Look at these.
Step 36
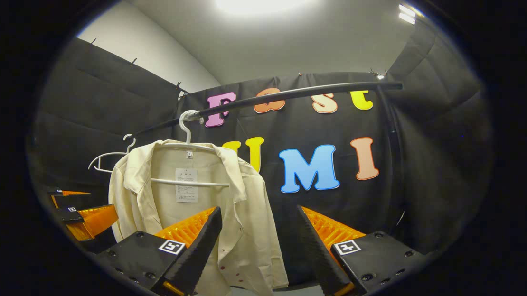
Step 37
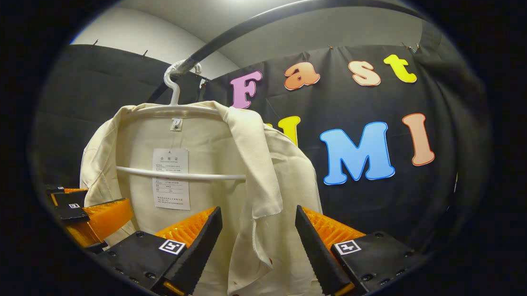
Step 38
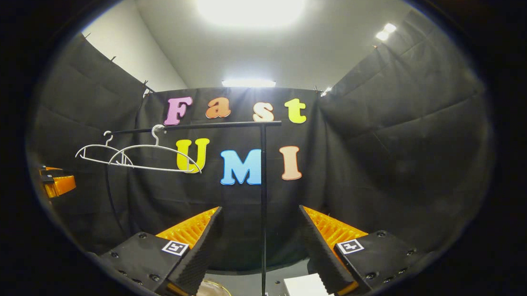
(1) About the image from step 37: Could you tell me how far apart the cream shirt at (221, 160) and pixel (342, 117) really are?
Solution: 26.2 inches
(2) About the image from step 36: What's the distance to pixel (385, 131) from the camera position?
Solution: 31.1 inches
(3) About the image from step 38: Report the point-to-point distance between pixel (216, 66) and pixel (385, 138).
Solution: 109.7 inches
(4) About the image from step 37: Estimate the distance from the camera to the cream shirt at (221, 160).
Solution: 7.6 inches
